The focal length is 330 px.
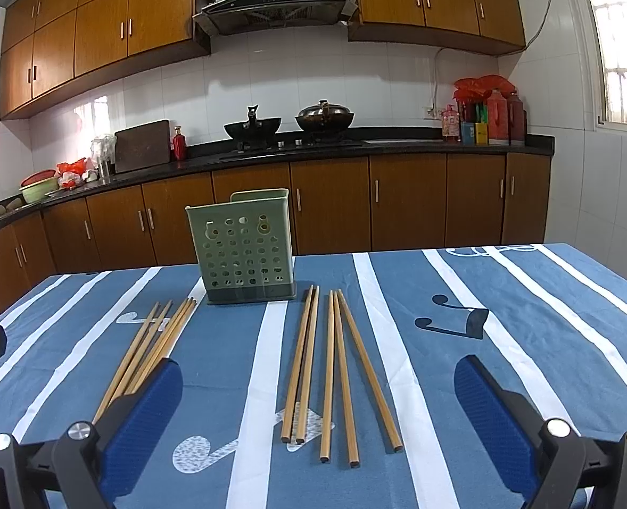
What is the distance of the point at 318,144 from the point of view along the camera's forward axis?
1.670m

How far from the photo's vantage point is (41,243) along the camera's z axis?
4.741ft

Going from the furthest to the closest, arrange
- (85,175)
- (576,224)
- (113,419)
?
(85,175), (576,224), (113,419)

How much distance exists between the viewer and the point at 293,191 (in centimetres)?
156.0

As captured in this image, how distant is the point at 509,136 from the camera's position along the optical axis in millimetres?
1697

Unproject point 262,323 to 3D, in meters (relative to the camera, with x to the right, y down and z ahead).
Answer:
(-0.064, 0.085, 0.398)

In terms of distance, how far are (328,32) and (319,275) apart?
1946 mm

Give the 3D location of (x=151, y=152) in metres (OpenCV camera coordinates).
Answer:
(-1.064, -0.681, 1.893)

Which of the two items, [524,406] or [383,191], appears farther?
[383,191]

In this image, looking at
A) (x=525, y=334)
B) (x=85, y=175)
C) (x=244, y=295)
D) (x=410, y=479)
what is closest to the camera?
(x=410, y=479)

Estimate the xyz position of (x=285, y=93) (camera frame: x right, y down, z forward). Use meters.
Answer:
(-0.184, -1.024, 1.902)

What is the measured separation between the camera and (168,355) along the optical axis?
0.341m

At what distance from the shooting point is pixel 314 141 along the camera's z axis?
5.663 feet

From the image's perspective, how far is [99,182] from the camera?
1.675m

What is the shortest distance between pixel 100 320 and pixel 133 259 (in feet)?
4.486

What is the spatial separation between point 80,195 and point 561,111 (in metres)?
2.794

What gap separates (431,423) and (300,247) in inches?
57.28

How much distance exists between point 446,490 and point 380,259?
1.396 ft

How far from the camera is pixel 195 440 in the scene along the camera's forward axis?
0.227m

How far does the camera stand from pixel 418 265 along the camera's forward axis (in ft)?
1.767

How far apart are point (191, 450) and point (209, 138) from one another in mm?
2051

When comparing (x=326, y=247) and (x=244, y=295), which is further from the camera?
(x=326, y=247)

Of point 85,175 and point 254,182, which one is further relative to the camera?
point 85,175
